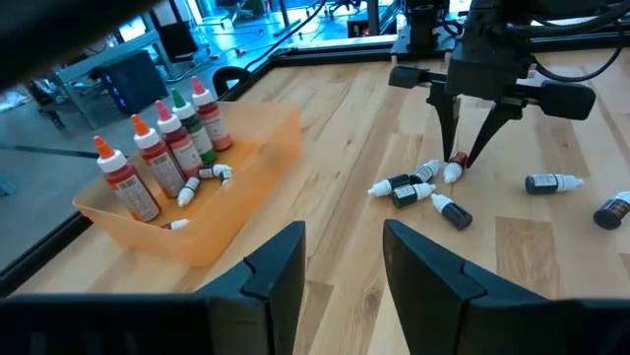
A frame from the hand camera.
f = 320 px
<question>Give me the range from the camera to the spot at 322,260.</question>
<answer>About 314 mm</answer>
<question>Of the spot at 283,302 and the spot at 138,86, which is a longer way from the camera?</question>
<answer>The spot at 138,86</answer>
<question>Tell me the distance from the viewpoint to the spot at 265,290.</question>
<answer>About 61 mm</answer>
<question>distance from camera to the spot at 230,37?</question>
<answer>About 4160 mm</answer>
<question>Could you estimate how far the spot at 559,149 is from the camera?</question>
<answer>About 372 mm</answer>
